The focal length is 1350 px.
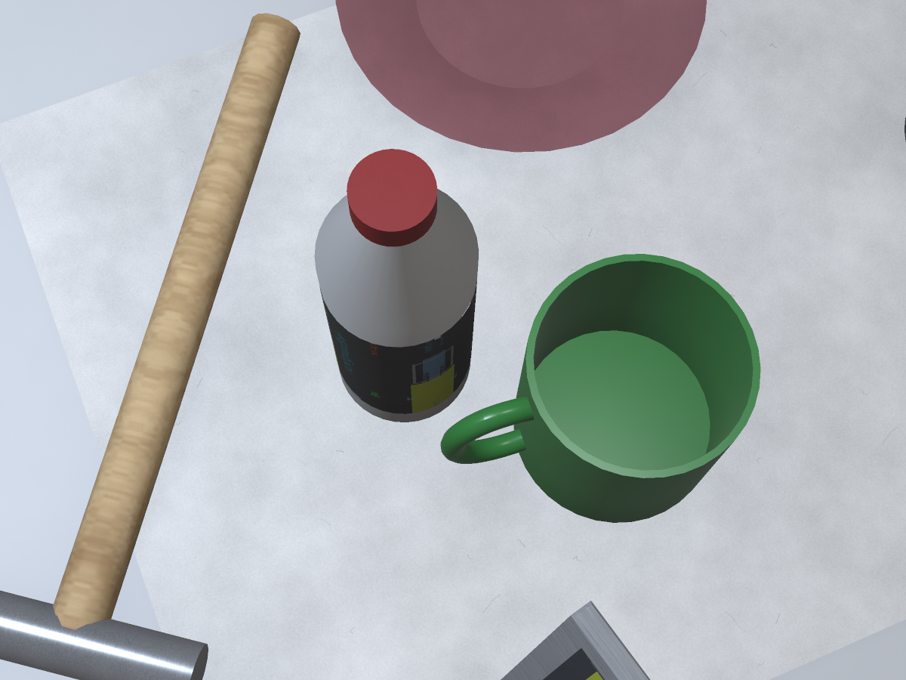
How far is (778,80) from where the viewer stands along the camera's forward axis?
66.9cm

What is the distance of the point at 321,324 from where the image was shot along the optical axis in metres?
0.626

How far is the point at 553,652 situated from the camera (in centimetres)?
41.4

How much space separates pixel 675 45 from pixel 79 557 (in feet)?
1.204

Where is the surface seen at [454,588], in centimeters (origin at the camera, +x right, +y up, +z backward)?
(0.1, -10.9, -58.8)

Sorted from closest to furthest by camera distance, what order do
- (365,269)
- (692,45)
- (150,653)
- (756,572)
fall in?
1. (365,269)
2. (150,653)
3. (756,572)
4. (692,45)

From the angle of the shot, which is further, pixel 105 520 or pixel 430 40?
pixel 430 40

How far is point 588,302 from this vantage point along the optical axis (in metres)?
0.577

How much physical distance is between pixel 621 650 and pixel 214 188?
0.322 m

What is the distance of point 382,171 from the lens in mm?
448

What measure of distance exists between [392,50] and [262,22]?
0.210 ft

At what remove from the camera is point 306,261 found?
0.636 meters

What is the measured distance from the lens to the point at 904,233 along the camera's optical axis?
0.644 metres

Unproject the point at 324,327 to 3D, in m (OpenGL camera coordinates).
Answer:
(-0.060, 0.006, -0.626)

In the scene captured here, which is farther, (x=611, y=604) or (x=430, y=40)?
(x=430, y=40)

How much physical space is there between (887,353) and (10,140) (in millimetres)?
430

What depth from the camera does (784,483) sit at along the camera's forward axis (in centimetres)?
60.5
